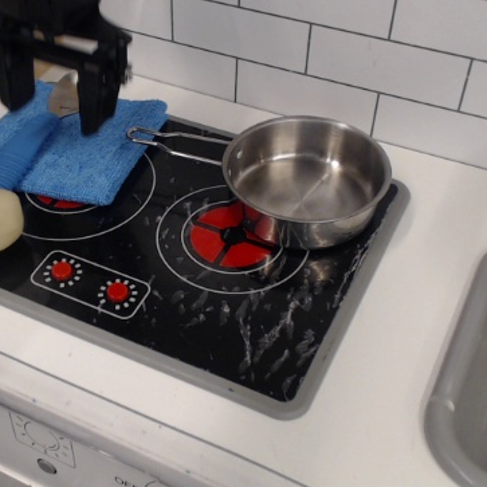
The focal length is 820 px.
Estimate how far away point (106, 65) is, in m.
0.46
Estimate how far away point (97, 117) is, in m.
0.48
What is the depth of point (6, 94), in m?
0.50
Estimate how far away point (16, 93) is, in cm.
51.0
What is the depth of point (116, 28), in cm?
46.0
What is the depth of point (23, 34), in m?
0.49
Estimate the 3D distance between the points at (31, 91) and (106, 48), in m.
0.08
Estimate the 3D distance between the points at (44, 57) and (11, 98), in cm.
4.1
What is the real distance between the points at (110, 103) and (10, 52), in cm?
6.7
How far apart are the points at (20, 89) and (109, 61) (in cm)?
7.8
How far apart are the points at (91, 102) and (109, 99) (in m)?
0.03
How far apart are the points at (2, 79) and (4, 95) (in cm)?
1.2
